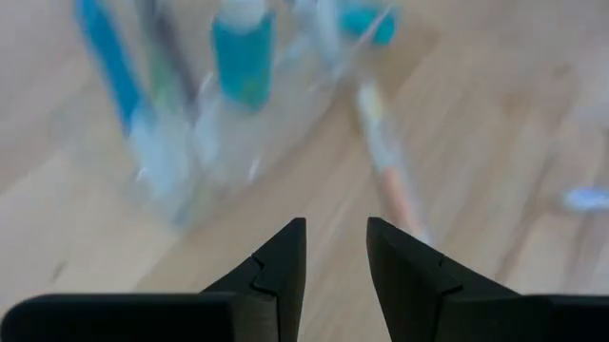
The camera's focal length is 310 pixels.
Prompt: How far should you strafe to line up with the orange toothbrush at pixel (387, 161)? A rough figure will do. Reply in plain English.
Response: Around 5 cm to the right.

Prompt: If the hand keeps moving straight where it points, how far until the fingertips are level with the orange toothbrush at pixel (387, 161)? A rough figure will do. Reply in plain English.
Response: 12 cm.

